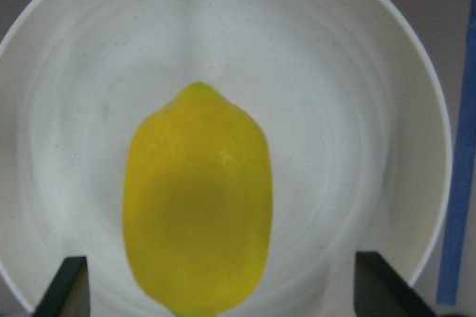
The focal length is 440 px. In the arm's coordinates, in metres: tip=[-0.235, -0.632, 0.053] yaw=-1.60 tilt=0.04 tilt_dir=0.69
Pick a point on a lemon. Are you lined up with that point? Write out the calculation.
Lemon: pixel (199, 199)
Where the gripper would land: (218, 263)
Error right in the image ≈ -0.007 m
Error up in the image ≈ 0.028 m
Image right, in the arm's axes = (cos(yaw), sin(yaw)) = (cos(-1.60), sin(-1.60)) = (-0.029, -1.000)
Image up, in the arm's axes = (-sin(yaw), cos(yaw)) = (1.000, -0.029)
Move = error right × image right + error up × image up = -0.007 × (-0.029, -1.000) + 0.028 × (1.000, -0.029) = (0.028, 0.006) m
Target = tip + move = (-0.235, -0.632) + (0.028, 0.006) = (-0.207, -0.626) m
Distance to move = √(0.028² + 0.006²) = 0.029 m
Lined up (within 0.02 m)? 0.029 ≥ 0.02, so no
